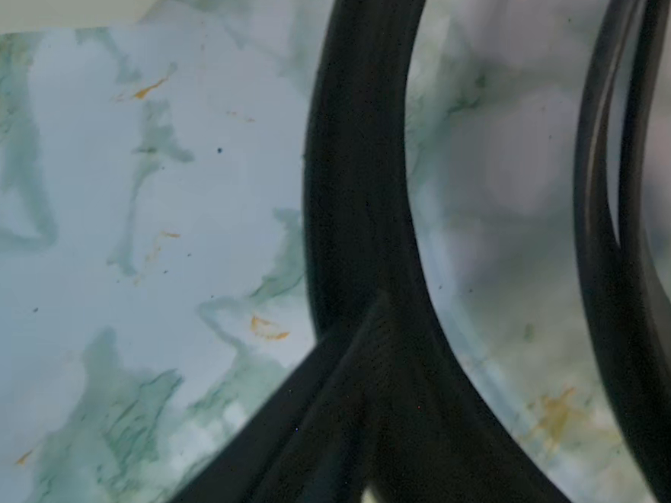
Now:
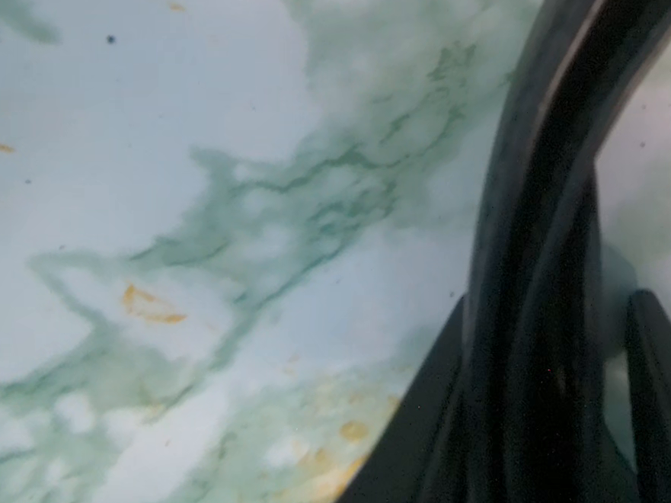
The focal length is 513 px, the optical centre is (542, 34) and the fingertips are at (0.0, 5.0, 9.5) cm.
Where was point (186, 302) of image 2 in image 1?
[287, 321]
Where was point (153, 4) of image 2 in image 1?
[238, 122]
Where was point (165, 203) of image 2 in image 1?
[264, 252]
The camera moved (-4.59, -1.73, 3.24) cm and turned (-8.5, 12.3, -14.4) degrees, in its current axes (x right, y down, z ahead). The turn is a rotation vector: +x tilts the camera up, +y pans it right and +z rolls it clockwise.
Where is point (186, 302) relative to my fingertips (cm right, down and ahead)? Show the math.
Match in image 1: (287, 321)
Lens distortion: small
Without the rotation = (287, 321) rotated by (8.5, -12.3, 14.4) degrees = (91, 173)
Parallax in y = 173 - 302 = -129 px
Pixels from centre = 173 - 34 = 139 px
Depth = (focal length * move down - pixels from centre * move ahead) / parallax = (513 * (-1.73) - 139 * 3.24) / (-129) = (-887.49 - 450.36) / (-129) = -1337.85 / (-129) = 10.4 cm
Right of the camera: about -7.3 cm
Down from the camera: about 5.1 cm
Offset = (right, down, depth) - fingertips = (-7.3, 5.1, 10.4) - (0.0, 5.0, 9.5) = (-7.3, 0.1, 0.9) cm
Between the fingers? no
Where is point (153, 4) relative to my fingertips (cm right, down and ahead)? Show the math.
Match in image 1: (238, 122)
Lens distortion: small
Without the rotation = (238, 122) rotated by (8.5, -12.3, 14.4) degrees = (62, -53)
Parallax in x = 62 - 153 = -91 px
Pixels from centre = 62 - 542 = -480 px
Depth = (focal length * move right - pixels from centre * move ahead) / parallax = (513 * (-4.59) - (-480) * 3.24) / (-91) = (-2354.67 - (-1555.2)) / (-91) = -799.47 / (-91) = 8.8 cm
Right of the camera = (x - centre x) * depth / focal length = (153 - 542) * 8.8 / 513 = -6.7 cm
Down from the camera = (y - centre y) * depth / focal length = (4 - 34) * 8.8 / 513 = -0.5 cm
Offset = (right, down, depth) - fingertips = (-6.7, -0.5, 8.8) - (0.0, 5.0, 9.5) = (-6.7, -5.5, -0.7) cm
Between the fingers? no
